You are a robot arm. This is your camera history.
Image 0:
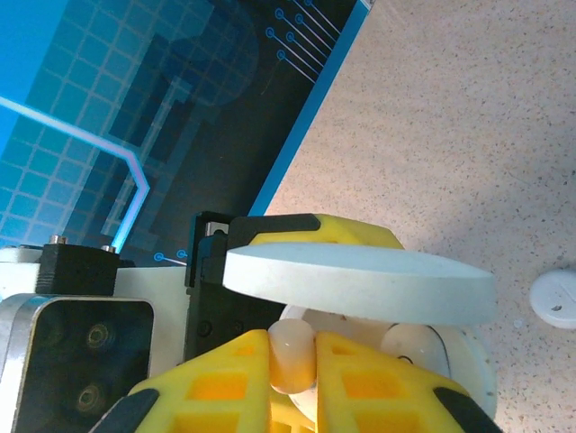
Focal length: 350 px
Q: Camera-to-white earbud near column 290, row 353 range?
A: 0.084m
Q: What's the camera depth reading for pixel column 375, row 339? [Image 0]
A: 0.089m
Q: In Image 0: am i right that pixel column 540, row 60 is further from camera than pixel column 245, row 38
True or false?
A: false
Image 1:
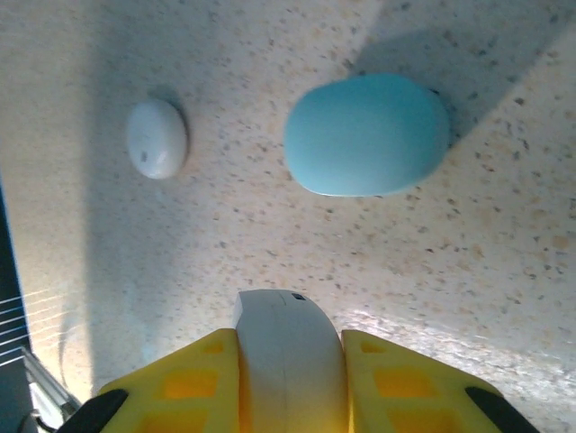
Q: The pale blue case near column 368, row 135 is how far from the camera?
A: 0.114m
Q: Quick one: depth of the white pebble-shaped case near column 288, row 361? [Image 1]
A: 0.077m
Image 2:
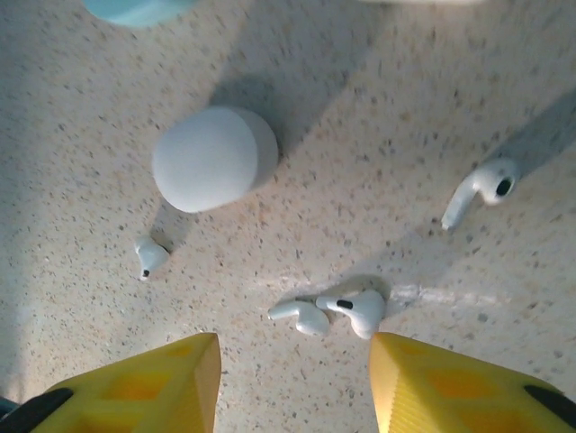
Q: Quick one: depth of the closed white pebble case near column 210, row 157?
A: 0.145m
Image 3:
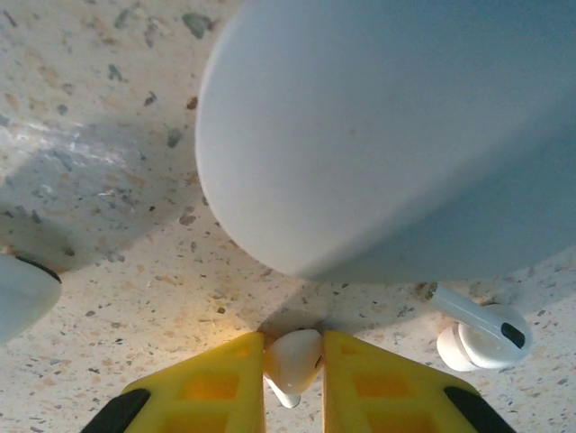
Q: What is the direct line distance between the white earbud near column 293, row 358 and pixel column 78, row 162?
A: 0.063m
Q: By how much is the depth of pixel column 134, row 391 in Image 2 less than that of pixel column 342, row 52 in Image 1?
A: 0.073m
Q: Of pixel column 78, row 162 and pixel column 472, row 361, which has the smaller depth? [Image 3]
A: pixel column 78, row 162
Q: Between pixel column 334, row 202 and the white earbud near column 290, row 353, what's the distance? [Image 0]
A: 0.482m
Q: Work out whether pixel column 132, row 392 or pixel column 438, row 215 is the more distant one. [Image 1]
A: pixel column 438, row 215
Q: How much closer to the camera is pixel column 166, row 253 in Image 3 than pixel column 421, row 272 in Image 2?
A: 0.073m
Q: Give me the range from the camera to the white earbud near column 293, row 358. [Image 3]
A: 0.086m
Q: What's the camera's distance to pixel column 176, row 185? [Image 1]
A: 0.236m
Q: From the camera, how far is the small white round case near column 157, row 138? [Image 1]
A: 0.207m
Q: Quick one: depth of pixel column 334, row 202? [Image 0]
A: 0.557m
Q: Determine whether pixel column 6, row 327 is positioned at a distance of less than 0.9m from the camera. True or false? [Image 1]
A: true
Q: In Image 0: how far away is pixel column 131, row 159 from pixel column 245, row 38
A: 0.294m
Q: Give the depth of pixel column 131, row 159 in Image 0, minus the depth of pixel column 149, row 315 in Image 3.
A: 0.509m
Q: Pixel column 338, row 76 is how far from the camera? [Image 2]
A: 0.141m
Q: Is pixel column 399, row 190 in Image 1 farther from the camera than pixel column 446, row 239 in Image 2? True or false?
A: false
